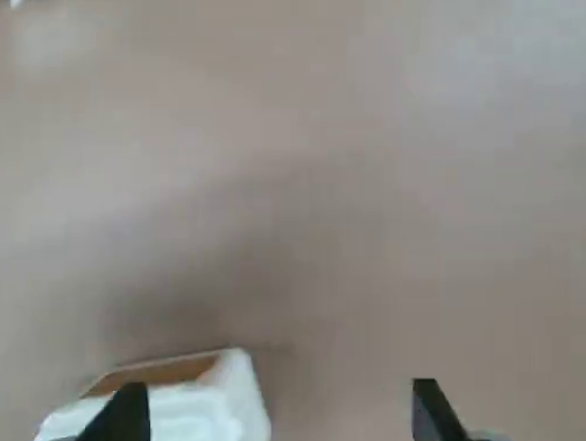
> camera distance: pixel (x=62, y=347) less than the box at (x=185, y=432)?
no
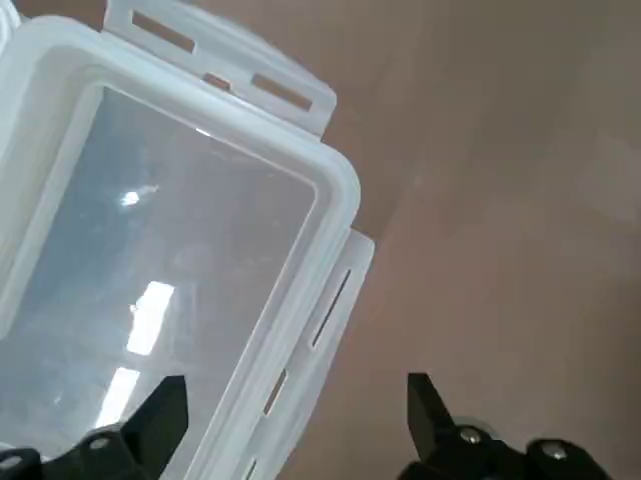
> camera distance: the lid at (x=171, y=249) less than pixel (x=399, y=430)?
yes
